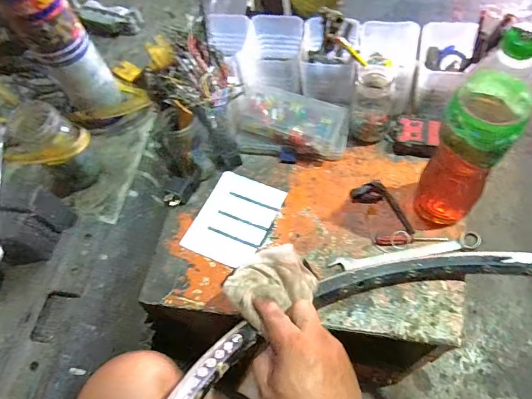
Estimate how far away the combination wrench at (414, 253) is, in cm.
53.1
